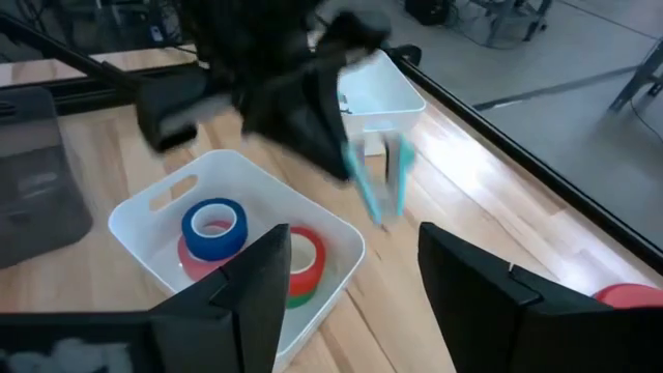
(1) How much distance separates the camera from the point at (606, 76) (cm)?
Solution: about 297.4 cm
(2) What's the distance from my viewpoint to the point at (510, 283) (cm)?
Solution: about 6.7 cm
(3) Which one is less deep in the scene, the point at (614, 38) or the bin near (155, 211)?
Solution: the bin near (155, 211)
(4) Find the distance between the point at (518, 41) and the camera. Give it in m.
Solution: about 3.314 m
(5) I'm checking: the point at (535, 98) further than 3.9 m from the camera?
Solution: no
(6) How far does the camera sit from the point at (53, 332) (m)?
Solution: about 0.035 m
